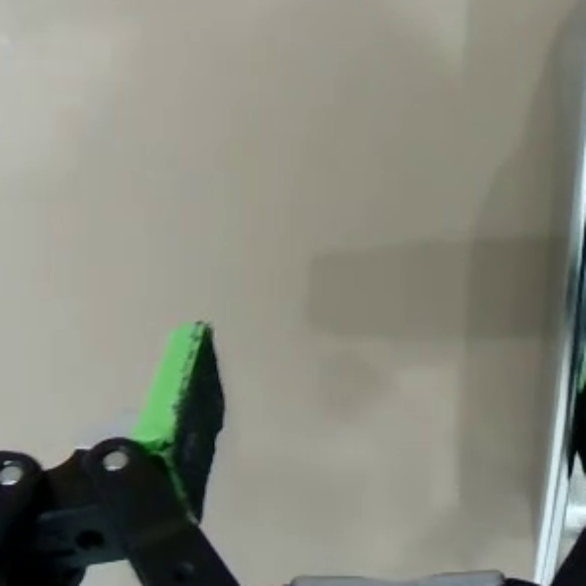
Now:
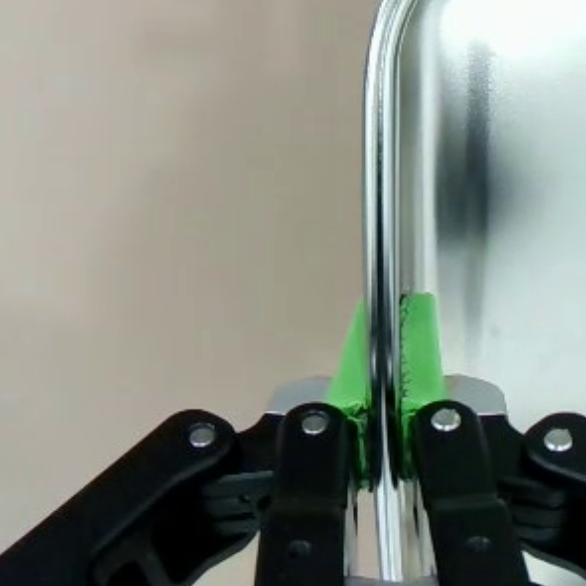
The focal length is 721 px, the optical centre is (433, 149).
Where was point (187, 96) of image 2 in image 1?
[387, 148]
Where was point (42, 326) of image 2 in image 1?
hidden
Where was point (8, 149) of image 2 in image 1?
[15, 233]
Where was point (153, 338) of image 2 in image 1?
[297, 519]
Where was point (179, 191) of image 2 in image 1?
[361, 315]
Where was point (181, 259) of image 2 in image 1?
[356, 416]
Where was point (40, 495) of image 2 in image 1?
out of view
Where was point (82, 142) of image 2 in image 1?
[163, 226]
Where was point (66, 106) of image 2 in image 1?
[128, 159]
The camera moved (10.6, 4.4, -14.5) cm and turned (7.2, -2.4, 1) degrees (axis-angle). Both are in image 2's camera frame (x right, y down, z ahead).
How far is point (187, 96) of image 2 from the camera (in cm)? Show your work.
Match in image 1: (387, 148)
Lens distortion: too large to triangulate
Depth ≈ 30.8 cm
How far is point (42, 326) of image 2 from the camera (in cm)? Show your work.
Match in image 1: hidden, so can't triangulate
Depth ≈ 32.6 cm
